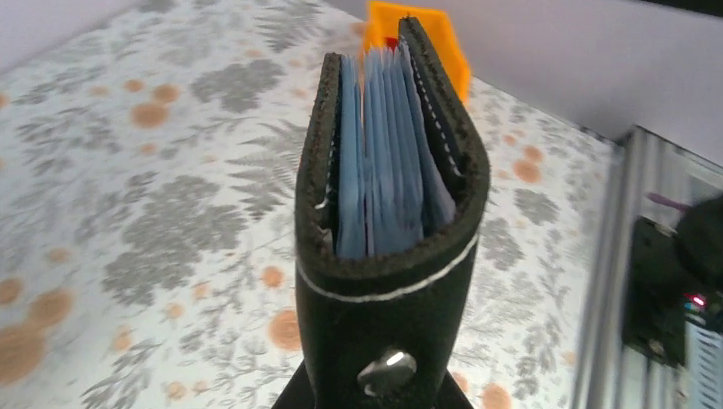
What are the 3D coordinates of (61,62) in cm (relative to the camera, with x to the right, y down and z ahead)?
(-36.2, -17.1, 52.4)

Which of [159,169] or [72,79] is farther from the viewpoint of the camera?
[72,79]

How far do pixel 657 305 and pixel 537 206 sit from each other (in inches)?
6.85

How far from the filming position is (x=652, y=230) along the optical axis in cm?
55.4

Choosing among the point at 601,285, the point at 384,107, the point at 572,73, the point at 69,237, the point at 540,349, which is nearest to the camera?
the point at 384,107

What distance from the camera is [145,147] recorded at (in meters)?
0.479

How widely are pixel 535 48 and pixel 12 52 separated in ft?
2.353

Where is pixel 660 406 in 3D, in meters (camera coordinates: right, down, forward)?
(0.303, 0.205, 0.427)

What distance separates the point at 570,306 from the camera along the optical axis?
1.570 feet

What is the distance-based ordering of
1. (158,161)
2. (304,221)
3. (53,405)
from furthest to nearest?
(158,161) > (53,405) > (304,221)

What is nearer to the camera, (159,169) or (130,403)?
(130,403)

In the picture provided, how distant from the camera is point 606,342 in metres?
0.459

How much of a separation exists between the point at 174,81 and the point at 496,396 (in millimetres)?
515

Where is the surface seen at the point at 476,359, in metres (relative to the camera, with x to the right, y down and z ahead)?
(0.113, 0.152, 0.418)

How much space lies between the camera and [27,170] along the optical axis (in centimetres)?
43.2

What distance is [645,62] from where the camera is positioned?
2.119ft

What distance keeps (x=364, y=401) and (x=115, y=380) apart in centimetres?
36.7

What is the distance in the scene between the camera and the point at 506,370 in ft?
1.372

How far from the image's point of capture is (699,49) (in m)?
0.605

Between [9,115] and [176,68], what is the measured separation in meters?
0.187

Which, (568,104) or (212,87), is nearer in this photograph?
(212,87)

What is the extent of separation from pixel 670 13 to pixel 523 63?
0.675 feet

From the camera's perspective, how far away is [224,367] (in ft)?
1.199
